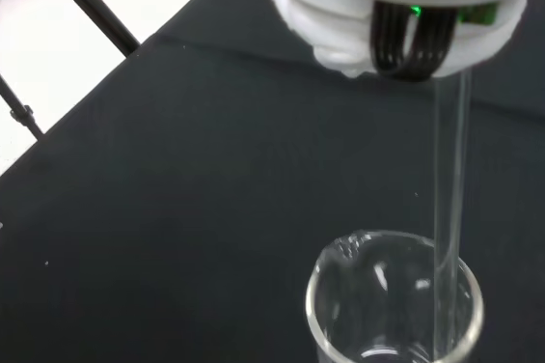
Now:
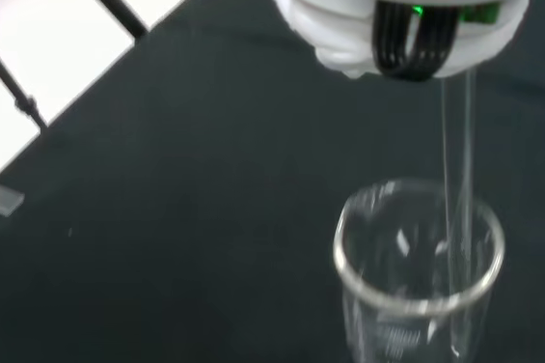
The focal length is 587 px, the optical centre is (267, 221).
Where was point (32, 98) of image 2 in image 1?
[28, 108]
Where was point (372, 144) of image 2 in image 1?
[360, 175]
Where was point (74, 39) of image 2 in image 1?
[76, 43]
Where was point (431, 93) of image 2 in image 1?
[422, 122]
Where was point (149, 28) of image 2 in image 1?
[140, 42]
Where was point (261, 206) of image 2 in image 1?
[244, 239]
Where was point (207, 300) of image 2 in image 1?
[183, 340]
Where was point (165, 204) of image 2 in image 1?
[145, 234]
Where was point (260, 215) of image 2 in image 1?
[242, 249]
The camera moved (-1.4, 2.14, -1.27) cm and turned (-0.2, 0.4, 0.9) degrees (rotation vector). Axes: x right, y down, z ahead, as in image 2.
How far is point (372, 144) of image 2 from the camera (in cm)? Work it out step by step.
In image 1: (360, 175)
Lens distortion: small
With the camera's turn undone = (360, 175) rotated by (0.2, -0.4, -0.9) degrees = (355, 172)
Shift in y = 172 - 144 = 28 px
Pixels from centre = 172 - 221 = -49 px
Depth = (focal length * move down - pixels from centre * move ahead) / shift = (587 * 2.14 - (-49) * (-1.27)) / 28 = (1256.18 - 62.23) / 28 = 1193.95 / 28 = 42.6 cm
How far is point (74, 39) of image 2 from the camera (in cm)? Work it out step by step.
In image 1: (76, 43)
Lens distortion: small
With the camera's turn undone = (76, 43) rotated by (0.2, -0.4, -0.9) degrees = (68, 43)
Shift in x = 68 - 74 = -6 px, too small to triangulate
Depth ~ 200.4 cm
